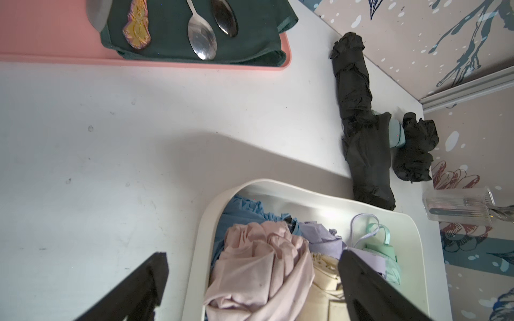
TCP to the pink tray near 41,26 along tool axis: 135mm
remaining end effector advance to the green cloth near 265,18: 286mm
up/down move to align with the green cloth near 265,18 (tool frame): Up: 143mm
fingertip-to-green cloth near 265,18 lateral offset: Right: 18mm
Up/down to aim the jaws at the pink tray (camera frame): Up
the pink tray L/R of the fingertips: Left
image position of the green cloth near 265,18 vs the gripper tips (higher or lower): Higher
